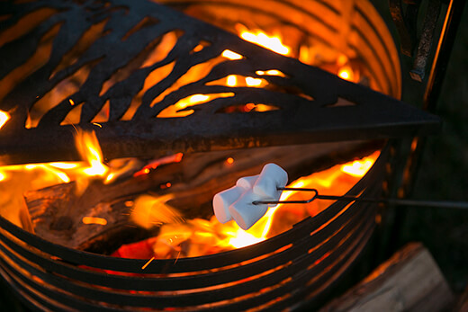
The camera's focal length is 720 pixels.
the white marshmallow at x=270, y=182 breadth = 23 mm
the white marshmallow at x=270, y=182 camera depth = 600 mm
